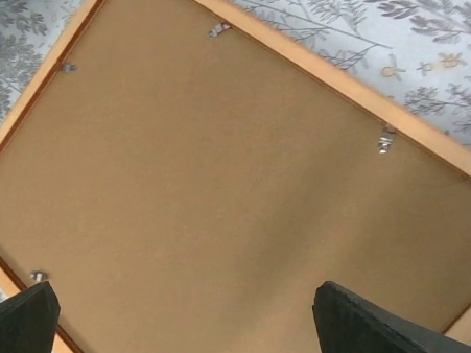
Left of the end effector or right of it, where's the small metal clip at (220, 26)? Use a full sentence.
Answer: The small metal clip at (220, 26) lies to the gripper's right.
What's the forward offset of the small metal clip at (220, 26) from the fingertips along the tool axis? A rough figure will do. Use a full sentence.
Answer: Depth-wise, along the approach, the small metal clip at (220, 26) lies in front of the fingers by 0.30 m.
